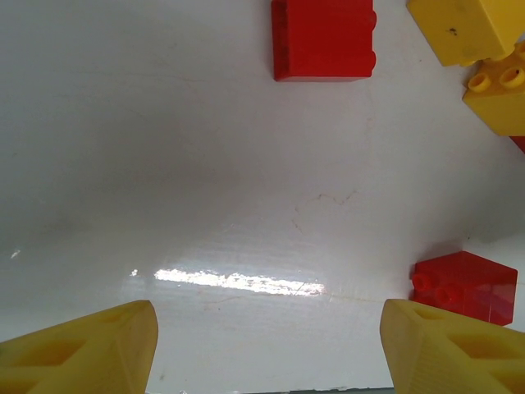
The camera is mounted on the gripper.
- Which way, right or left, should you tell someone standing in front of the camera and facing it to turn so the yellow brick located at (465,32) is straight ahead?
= left
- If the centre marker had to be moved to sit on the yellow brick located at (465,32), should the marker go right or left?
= right
